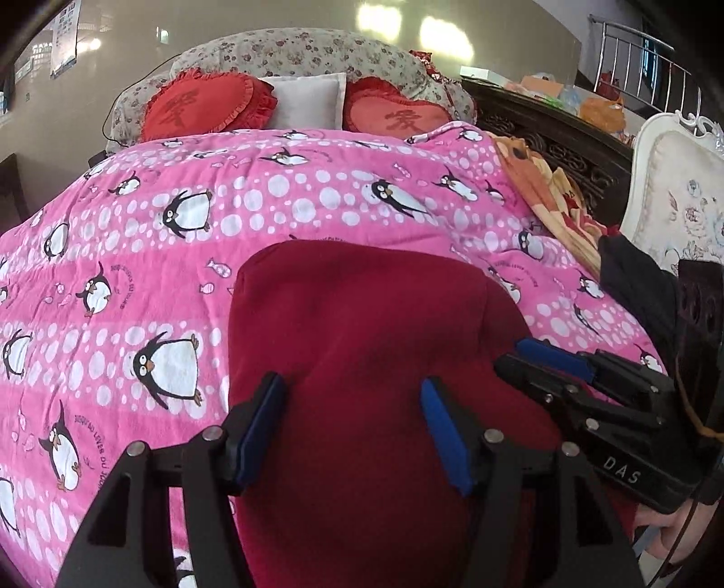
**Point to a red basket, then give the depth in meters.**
No red basket in view.

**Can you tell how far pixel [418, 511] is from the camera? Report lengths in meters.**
~0.079 m.

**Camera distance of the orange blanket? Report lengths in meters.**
~0.348 m.

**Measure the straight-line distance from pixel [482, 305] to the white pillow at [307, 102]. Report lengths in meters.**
~0.729 m.

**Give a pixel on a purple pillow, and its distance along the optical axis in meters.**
Not in frame.

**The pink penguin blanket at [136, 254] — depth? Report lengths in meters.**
~0.185 m.

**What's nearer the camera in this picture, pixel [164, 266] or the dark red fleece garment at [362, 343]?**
The dark red fleece garment at [362, 343].

